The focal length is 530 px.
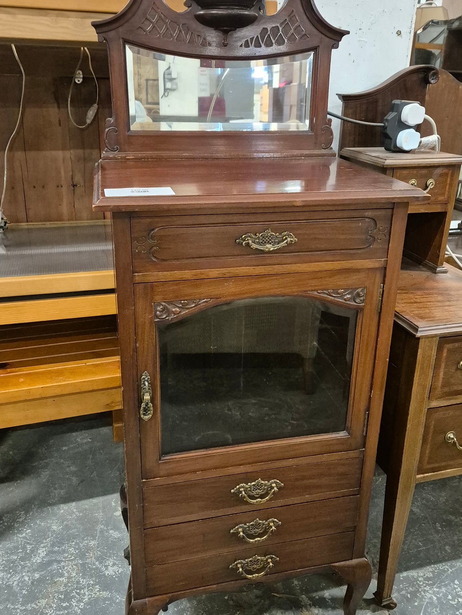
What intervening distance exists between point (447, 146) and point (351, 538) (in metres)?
1.01

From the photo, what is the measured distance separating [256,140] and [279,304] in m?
0.43

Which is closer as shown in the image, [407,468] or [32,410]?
[407,468]

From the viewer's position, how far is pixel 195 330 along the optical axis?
90 cm

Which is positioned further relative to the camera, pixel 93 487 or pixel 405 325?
pixel 93 487

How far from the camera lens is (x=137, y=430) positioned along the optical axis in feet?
3.00

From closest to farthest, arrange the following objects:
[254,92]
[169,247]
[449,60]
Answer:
[169,247], [254,92], [449,60]

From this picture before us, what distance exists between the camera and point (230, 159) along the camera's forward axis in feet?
3.65

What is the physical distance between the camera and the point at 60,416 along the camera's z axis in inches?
54.3

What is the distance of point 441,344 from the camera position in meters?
1.04

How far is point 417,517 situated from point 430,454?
0.48 metres

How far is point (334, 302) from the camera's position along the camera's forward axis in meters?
0.92

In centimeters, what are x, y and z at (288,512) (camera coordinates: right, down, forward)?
(11, 41, 107)

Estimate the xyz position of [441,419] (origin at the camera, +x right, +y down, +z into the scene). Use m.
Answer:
(0.44, 0.23, 1.12)

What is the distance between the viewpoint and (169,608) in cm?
127

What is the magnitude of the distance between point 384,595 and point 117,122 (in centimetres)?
120

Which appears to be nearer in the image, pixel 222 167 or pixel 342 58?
pixel 222 167

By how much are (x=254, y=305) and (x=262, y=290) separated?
4cm

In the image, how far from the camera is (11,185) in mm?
1586

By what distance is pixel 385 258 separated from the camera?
2.95 feet

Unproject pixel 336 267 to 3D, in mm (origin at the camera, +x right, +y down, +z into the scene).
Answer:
(176, -67, 884)

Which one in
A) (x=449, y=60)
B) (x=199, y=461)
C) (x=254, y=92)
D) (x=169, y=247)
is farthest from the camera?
(x=449, y=60)

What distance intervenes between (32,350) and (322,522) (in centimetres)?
86
